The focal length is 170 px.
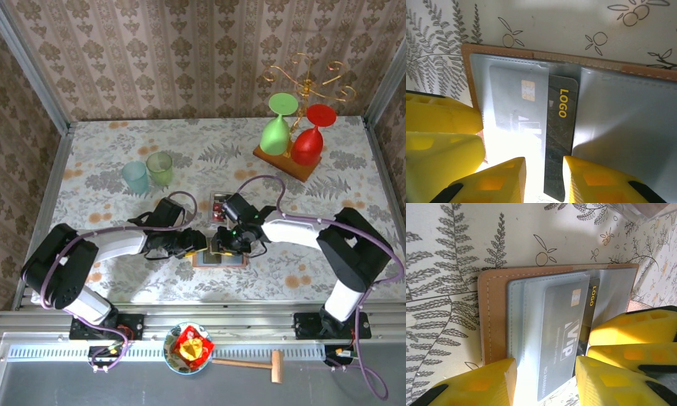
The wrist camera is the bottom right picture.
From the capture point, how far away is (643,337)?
0.120 meters

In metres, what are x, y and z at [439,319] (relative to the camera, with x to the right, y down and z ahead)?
(-0.043, 0.006, 0.068)

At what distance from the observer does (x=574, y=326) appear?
0.120 metres

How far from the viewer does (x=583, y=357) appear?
86mm

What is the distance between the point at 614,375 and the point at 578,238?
0.082 m

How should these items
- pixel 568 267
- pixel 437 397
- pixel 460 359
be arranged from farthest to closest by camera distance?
pixel 568 267 → pixel 460 359 → pixel 437 397

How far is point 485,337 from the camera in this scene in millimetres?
80

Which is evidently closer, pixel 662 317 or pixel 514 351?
pixel 514 351

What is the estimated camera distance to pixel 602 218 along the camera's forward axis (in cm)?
11.5

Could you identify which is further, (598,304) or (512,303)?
(598,304)

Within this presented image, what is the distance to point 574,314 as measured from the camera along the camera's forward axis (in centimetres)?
11.5

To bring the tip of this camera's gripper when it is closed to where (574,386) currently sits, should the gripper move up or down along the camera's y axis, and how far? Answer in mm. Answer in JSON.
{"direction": "down", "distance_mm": 52}

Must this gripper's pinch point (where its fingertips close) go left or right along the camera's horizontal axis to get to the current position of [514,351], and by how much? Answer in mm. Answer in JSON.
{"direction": "left", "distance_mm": 17}

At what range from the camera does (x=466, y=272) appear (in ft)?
0.227

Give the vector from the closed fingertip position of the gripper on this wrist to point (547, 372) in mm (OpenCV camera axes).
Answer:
(2, 14, 24)

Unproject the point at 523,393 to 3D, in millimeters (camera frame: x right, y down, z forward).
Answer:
(-13, 59, 110)

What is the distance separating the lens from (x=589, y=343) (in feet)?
0.462

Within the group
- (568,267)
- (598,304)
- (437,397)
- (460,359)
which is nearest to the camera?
(437,397)

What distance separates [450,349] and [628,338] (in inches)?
4.64

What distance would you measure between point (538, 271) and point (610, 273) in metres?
0.072

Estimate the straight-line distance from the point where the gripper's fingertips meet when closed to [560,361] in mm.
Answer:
32

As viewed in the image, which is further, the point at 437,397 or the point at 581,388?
the point at 581,388

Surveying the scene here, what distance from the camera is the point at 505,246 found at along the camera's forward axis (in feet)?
0.251

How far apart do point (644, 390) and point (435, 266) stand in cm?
8.8

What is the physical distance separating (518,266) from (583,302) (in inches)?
2.23

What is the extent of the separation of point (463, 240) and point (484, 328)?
3.9cm

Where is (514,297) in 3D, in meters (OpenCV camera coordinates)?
(-0.014, -0.004, 0.081)
